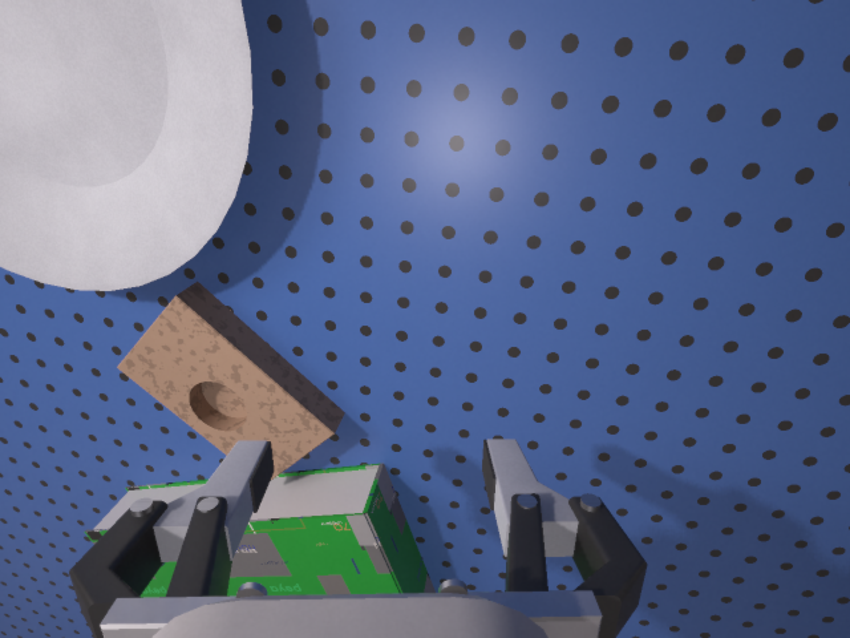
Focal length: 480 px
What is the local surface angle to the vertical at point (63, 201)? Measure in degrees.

63°

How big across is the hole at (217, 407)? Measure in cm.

2.5 centimetres

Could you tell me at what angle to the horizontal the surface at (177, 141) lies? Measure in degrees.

27°

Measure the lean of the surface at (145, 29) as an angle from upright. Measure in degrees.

90°

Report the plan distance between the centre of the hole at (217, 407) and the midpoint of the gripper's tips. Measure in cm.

8.2 centimetres

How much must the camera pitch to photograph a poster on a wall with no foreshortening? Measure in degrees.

61°

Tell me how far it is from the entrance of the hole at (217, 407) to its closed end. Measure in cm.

0.9 centimetres

